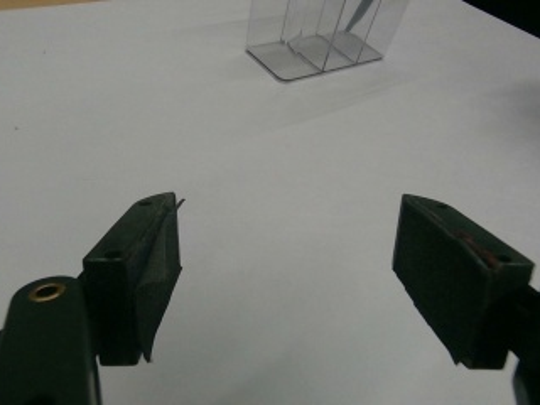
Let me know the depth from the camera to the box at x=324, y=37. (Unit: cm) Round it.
About 29 cm from the camera.

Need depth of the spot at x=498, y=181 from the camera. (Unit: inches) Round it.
The depth is 11 in.

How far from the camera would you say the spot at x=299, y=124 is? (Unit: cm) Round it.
Its depth is about 27 cm.

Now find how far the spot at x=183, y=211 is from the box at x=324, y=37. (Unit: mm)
184 mm

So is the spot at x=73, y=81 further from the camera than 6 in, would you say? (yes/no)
yes

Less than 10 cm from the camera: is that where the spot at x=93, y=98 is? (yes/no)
no

